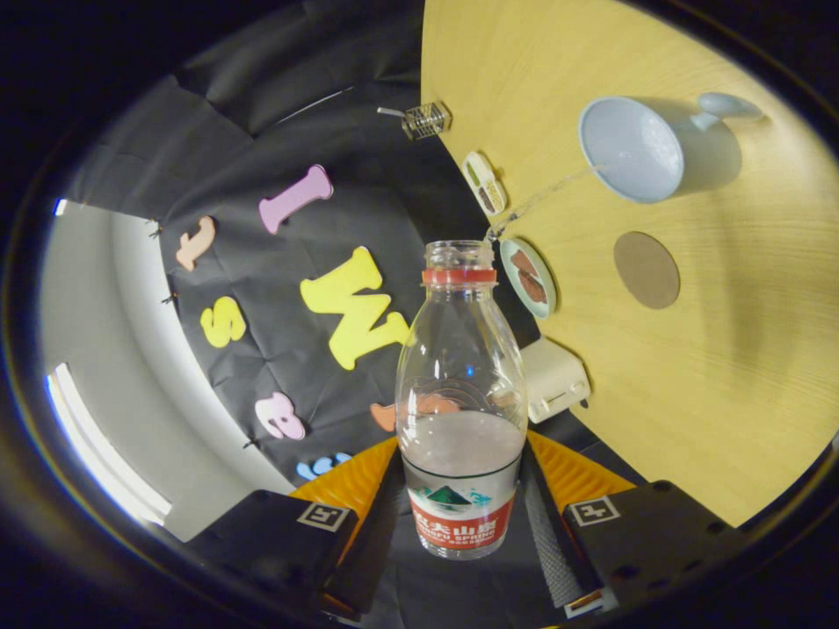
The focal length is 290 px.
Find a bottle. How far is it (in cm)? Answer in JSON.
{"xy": [461, 401], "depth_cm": 10.1}
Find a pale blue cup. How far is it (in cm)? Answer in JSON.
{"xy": [643, 150], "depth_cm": 9.6}
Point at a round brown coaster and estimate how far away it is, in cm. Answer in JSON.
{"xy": [647, 270], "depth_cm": 26.4}
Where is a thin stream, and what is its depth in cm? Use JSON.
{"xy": [542, 197], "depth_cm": 39.8}
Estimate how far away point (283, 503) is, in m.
0.061
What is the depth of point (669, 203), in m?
0.183
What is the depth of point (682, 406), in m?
0.291
